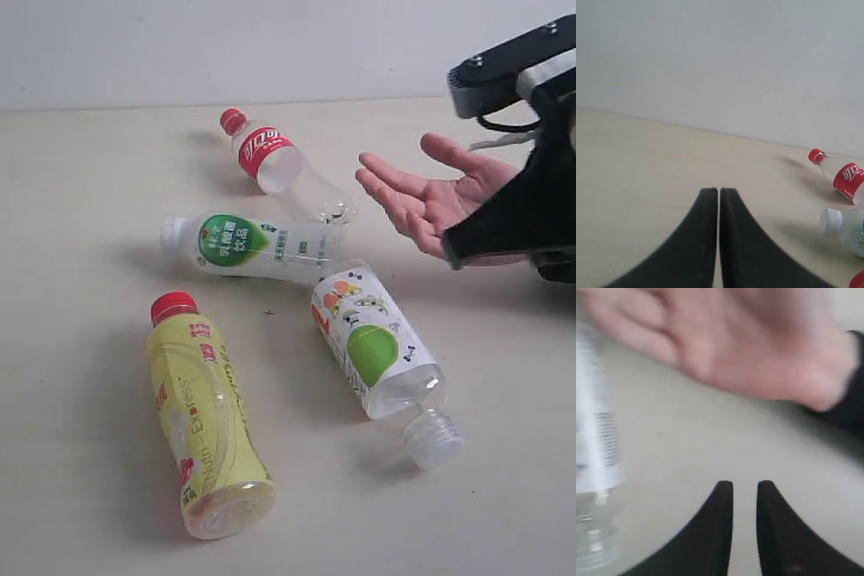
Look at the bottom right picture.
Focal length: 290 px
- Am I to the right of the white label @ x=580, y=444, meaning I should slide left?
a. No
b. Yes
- b. Yes
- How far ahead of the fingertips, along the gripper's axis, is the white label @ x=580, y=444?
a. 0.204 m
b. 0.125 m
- b. 0.125 m
